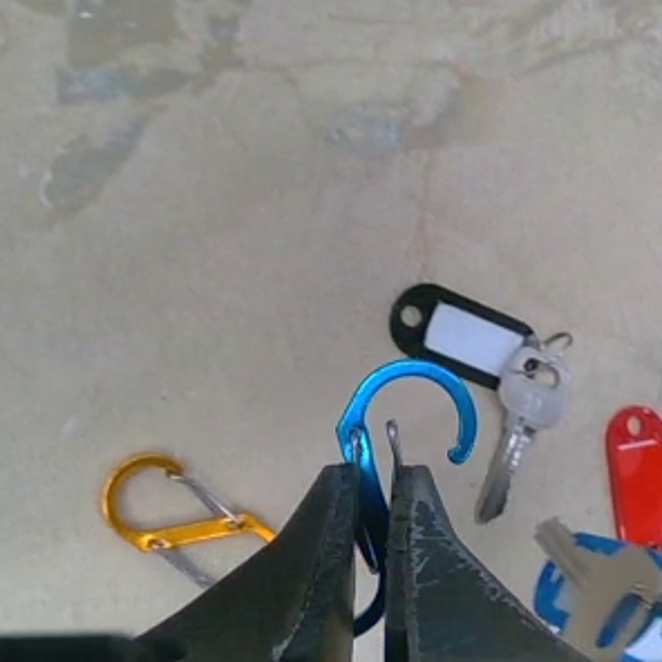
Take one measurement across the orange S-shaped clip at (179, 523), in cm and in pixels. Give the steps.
True size: about 1.8 cm
Endpoints: (162, 549), (204, 488)
Size in pixels = sqrt((204 - 162)^2 + (549 - 488)^2) = 74 px
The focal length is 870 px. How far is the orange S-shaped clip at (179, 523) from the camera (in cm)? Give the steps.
Depth = focal length * true size / size in pixels = 870 * 1.8 / 74 = 21.2 cm
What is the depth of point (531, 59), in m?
0.27
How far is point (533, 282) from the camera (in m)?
0.27
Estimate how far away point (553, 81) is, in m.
0.27
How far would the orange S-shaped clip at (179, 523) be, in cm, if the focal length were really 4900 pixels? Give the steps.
Depth = focal length * true size / size in pixels = 4900 * 1.8 / 74 = 119.2 cm
